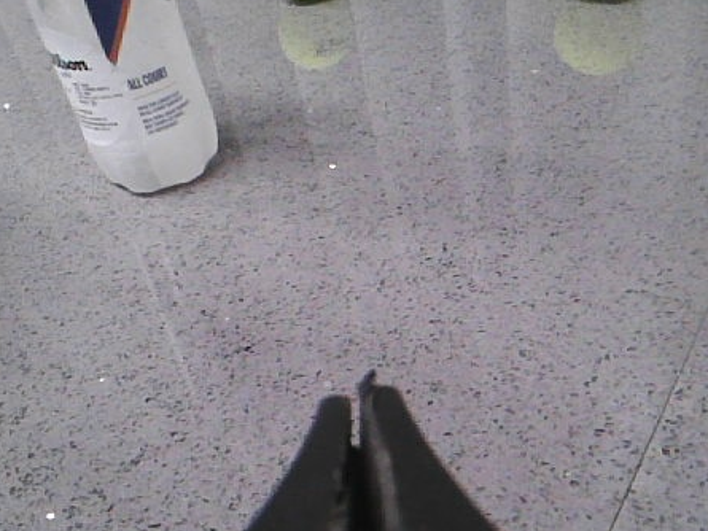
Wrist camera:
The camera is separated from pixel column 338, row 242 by 39.4cm.
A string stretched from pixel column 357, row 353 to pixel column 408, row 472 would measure 24.4cm.
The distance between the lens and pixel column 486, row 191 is 41.1cm.
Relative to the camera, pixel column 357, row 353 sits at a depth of 33.2cm.
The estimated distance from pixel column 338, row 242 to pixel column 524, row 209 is 9.5cm.
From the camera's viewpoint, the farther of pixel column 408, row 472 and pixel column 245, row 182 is pixel column 245, row 182.
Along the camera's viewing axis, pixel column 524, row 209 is 39.4cm out.
